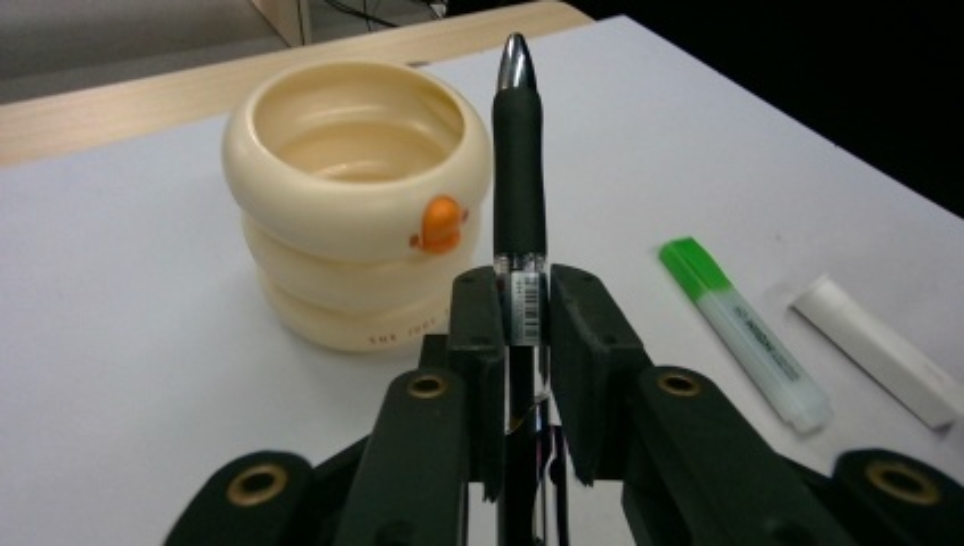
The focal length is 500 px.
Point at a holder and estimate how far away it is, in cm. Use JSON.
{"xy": [358, 194], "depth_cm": 16.1}
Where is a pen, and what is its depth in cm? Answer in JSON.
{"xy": [519, 171], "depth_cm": 9.1}
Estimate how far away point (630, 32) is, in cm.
49.8
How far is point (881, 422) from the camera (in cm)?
25.3
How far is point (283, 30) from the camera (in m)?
1.67
